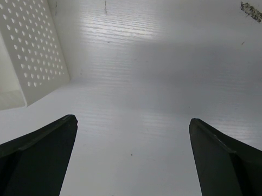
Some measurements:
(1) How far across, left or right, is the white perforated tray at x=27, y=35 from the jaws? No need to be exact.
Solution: left by 4 inches
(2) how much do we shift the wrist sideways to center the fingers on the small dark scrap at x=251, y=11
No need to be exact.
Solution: right by 5 inches
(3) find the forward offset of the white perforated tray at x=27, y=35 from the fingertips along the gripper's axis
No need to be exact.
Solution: approx. 4 inches
